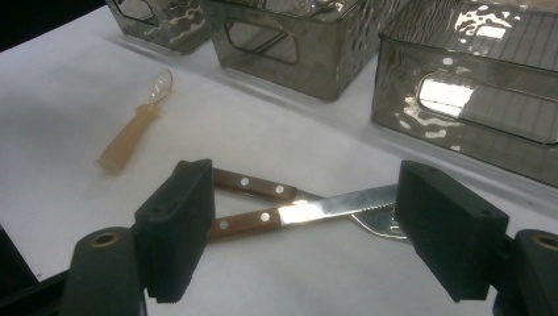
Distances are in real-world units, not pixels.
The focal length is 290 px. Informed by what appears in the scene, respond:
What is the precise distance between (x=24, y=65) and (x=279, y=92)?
0.365 metres

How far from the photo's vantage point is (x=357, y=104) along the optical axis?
0.260 meters

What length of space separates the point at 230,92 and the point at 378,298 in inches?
8.86

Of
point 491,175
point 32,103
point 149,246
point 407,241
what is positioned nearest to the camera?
point 149,246

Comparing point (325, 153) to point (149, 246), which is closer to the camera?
point (149, 246)

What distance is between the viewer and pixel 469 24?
0.321m

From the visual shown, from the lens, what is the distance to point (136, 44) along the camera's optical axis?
1.274 feet

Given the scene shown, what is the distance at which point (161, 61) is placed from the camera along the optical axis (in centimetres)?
35.3

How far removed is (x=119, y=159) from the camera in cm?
23.9

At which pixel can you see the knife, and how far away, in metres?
(309,212), 0.188 metres

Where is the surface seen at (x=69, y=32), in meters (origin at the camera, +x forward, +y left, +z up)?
(0.438, 0.323, 0.194)

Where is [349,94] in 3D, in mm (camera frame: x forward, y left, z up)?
(270, -67, 60)

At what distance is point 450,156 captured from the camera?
0.212 m

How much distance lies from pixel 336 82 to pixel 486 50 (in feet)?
0.556

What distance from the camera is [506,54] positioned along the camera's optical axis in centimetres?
28.0

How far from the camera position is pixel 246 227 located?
183mm

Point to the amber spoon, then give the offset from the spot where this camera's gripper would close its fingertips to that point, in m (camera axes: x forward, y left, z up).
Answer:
[136, 129], offset (0.150, 0.140, 0.033)

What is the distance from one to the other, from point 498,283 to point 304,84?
0.735 feet

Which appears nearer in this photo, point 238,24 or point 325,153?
point 325,153
